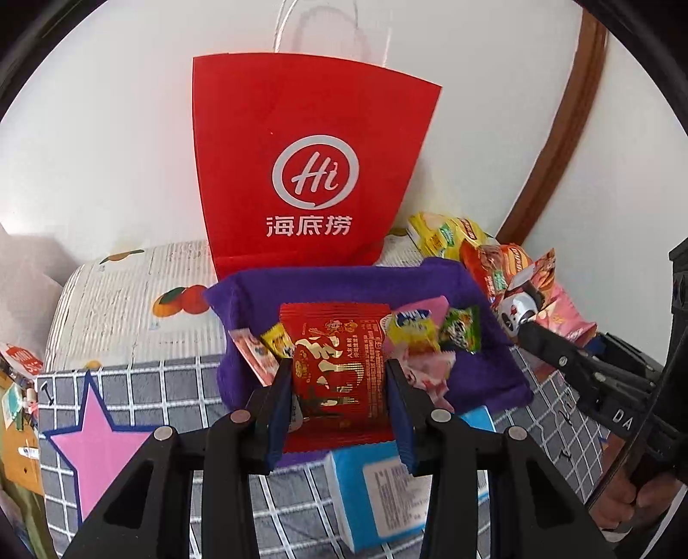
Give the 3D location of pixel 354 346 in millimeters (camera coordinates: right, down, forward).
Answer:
(7, 20, 113)

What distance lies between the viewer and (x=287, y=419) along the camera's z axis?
9.7 centimetres

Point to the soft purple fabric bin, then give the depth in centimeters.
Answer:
(486, 379), 29.5 centimeters

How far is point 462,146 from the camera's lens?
1.259 feet

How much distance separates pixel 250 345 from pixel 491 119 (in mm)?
534

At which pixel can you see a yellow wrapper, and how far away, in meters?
(412, 329), 0.251 meters

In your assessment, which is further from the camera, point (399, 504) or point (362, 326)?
point (399, 504)

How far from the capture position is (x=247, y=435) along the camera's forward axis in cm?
7.3

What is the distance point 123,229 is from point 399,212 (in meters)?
0.48

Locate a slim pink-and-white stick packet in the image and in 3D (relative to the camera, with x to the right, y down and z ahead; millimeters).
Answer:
[254,359], at (-77, 54, 226)

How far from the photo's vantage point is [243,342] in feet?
0.75

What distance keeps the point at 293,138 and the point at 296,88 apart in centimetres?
4.7

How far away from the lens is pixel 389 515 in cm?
14.3

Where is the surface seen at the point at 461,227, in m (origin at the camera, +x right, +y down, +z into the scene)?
(0.217, -0.128, 0.426)

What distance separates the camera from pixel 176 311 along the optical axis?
282 millimetres

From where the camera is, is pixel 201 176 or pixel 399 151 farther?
pixel 399 151

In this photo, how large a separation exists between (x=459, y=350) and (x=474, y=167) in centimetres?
36.6

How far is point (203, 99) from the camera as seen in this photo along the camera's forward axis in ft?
0.46

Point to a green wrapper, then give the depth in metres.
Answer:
[462, 329], 0.284 metres

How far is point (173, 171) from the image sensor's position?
0.27 m
